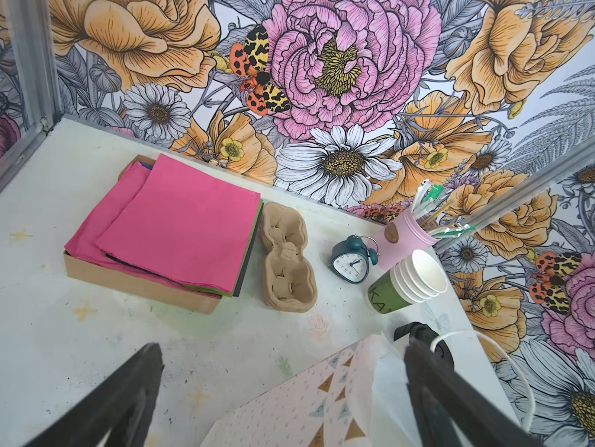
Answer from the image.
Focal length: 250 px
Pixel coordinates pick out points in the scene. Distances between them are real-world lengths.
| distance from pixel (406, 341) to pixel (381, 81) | 48 centimeters. |
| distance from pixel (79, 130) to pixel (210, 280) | 39 centimeters. |
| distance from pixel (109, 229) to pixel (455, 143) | 78 centimeters. |
